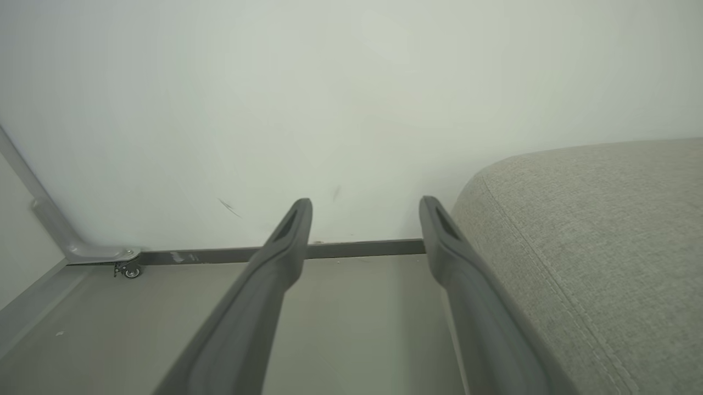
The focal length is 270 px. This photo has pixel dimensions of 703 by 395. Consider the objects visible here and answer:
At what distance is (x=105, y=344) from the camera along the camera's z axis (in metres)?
0.603

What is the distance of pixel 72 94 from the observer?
55.2 cm

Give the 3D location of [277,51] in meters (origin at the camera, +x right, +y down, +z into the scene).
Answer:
(-0.135, -0.301, 0.485)

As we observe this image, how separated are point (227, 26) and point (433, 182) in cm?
49.8

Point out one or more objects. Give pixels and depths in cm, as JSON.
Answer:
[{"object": "seat", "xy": [593, 230], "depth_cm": 21.6}, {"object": "caster", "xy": [131, 271], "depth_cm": 76.6}]

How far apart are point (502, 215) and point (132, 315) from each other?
0.844 meters

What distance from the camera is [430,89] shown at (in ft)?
1.641

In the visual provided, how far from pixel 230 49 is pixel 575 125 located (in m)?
0.661

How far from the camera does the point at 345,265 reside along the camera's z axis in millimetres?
742

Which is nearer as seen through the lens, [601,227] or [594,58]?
[601,227]

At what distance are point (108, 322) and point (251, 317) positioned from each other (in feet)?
2.800

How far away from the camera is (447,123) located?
53.3cm

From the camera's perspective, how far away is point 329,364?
53.0cm

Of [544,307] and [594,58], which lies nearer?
[544,307]

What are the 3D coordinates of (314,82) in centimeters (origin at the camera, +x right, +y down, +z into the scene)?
(-7.2, -25.7, 50.9)

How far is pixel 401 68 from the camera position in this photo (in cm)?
48.3

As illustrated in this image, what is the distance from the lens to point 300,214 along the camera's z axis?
0.101 meters

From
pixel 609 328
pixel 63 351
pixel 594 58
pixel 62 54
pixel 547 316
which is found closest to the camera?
pixel 609 328
